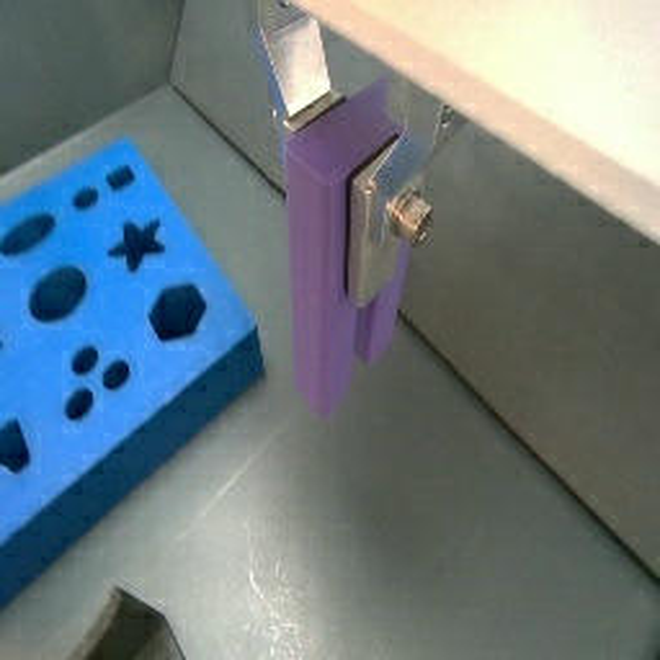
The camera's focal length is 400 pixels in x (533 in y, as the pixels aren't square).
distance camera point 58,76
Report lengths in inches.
17.5 in
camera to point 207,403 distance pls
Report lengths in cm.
30.4 cm
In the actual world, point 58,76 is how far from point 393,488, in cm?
48.2 cm
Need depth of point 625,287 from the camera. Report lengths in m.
0.264 m
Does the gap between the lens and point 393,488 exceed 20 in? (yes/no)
No
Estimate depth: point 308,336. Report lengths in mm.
165 mm
